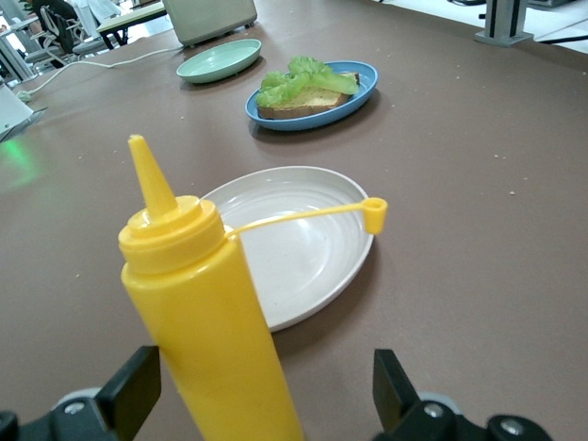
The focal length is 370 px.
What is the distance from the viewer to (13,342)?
0.33 meters

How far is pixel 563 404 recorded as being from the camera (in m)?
0.19

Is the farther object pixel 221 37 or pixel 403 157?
pixel 221 37

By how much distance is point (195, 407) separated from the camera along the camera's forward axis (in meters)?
0.15

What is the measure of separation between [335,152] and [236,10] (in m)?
0.88

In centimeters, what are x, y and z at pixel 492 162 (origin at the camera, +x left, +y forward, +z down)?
(-19.1, 34.9, -5.6)

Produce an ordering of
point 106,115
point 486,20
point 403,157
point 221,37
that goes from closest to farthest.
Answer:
point 403,157 < point 486,20 < point 106,115 < point 221,37

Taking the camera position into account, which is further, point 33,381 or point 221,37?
point 221,37

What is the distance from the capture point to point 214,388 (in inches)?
5.54

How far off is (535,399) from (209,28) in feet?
3.89

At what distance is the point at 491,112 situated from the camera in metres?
0.41

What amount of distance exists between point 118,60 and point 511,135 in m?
1.28

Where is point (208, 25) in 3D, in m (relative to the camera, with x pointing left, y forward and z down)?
(0.255, 1.087, -0.581)

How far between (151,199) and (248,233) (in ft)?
0.77

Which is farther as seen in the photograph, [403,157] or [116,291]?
[403,157]

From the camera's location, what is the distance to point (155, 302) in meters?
0.12

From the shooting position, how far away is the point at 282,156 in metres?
0.46

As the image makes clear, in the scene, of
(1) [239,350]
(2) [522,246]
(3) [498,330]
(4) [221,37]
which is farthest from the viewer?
(4) [221,37]

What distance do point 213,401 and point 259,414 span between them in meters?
0.02

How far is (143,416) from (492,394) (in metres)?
0.18

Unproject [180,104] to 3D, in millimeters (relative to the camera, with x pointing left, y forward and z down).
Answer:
(225, 723, -231)

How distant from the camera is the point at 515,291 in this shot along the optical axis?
0.791 ft

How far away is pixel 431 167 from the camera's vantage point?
0.37 meters
